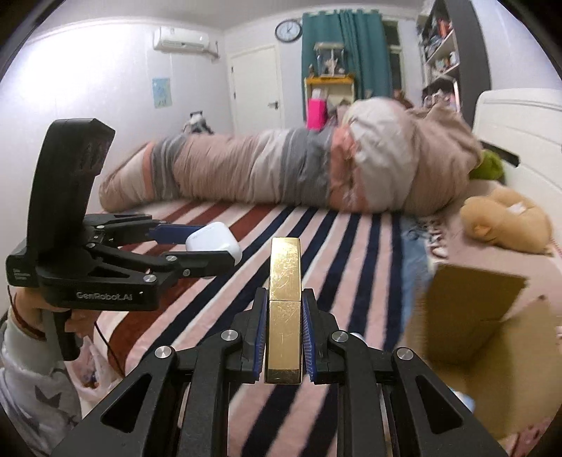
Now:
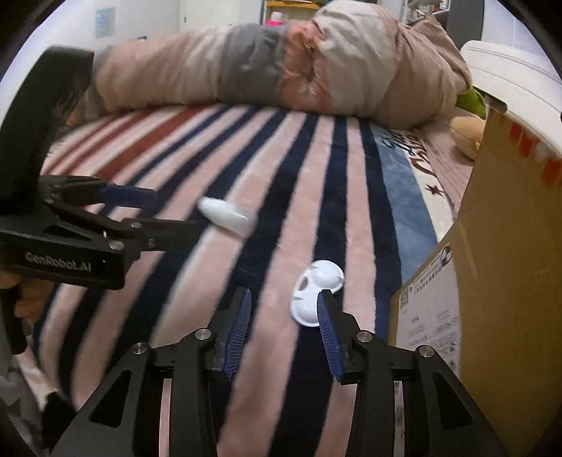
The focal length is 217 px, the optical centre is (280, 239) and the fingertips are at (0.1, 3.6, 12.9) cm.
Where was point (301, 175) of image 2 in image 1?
[344, 276]
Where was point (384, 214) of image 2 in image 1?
[397, 302]
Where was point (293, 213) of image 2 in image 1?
[336, 304]
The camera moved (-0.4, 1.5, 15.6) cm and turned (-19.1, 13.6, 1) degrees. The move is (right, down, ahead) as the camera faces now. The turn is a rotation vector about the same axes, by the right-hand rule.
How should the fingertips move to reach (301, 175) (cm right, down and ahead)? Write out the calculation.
Match in image 1: (344, 276)
Lens distortion: too large to triangulate
Estimated depth ≈ 28.4 cm
Right of the camera ≈ 2.8 cm
Down from the camera ≈ -8.7 cm
From the fingertips = (right, down, depth) - fingertips = (2.8, -8.7, 28.4) - (0.1, 3.6, 12.9) = (2.7, -12.3, 15.5) cm
Is that point where the fingertips would close? no
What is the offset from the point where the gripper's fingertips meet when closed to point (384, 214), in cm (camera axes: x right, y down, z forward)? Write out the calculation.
Match in image 1: (397, 302)
Lens distortion: too large to triangulate
Estimated depth ≈ 24.8 cm
Right of the camera ≈ 13.0 cm
Down from the camera ≈ -3.1 cm
From the fingertips = (right, down, depth) - fingertips = (13.0, -3.1, 24.8) - (0.1, 3.6, 12.9) = (12.9, -6.7, 11.9) cm
Is that point where the fingertips would close? no
